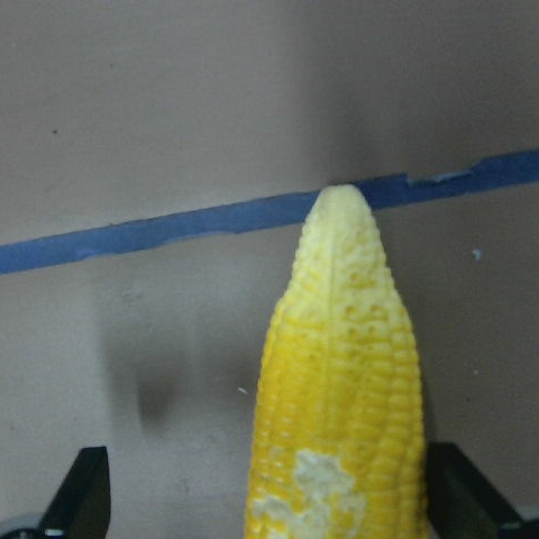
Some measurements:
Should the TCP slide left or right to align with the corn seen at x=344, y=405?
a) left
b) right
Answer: b)
